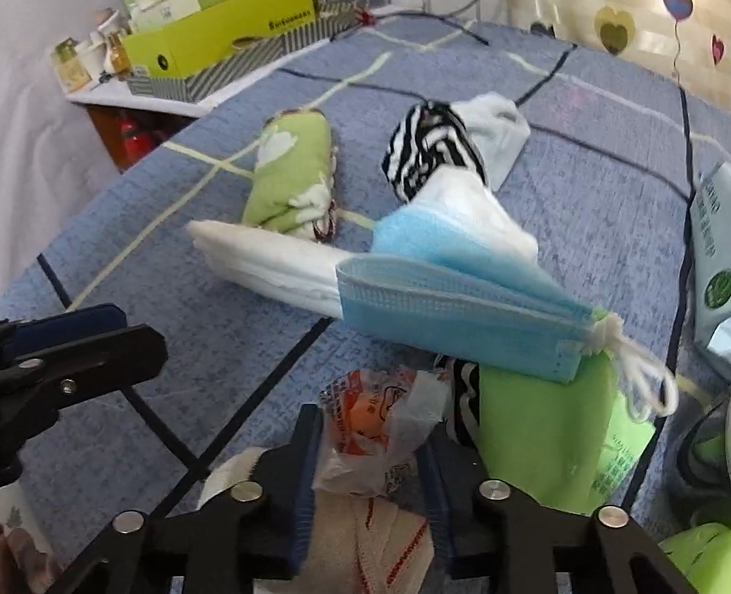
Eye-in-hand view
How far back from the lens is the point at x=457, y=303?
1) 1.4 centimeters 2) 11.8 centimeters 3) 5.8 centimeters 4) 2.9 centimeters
2)
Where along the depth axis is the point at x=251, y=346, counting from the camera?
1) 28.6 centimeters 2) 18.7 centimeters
2)
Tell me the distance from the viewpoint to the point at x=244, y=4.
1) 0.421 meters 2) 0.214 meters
1)
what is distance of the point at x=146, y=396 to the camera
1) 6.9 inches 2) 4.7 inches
1)
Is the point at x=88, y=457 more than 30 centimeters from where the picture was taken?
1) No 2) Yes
1)
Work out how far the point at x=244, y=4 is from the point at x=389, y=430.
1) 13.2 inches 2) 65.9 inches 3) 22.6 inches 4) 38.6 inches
3)
